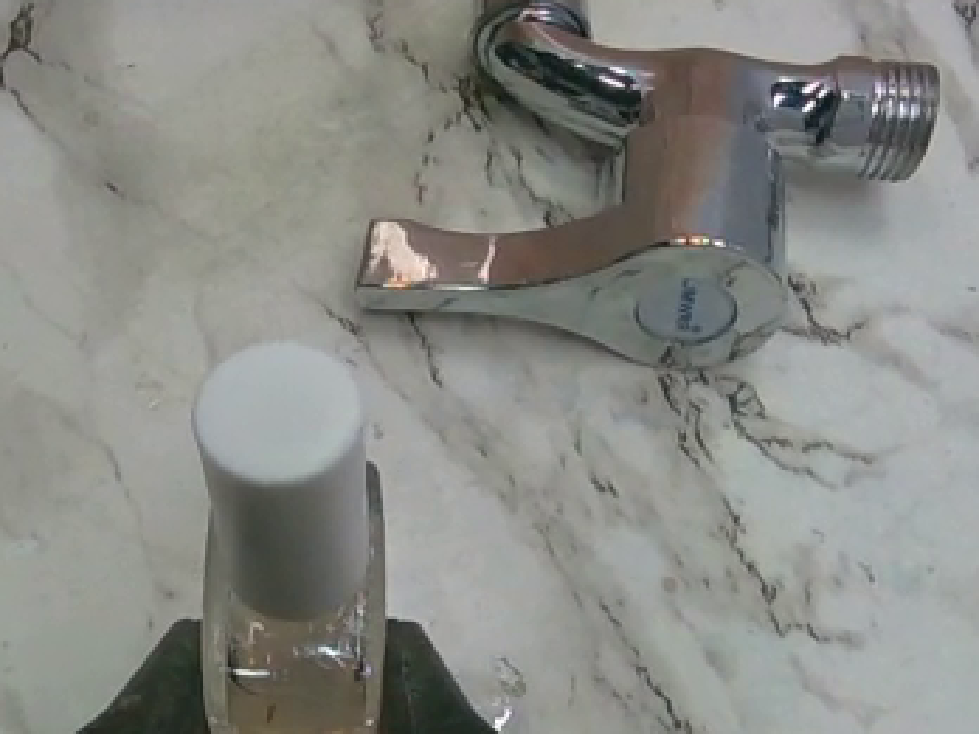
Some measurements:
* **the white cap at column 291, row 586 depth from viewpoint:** 11 cm
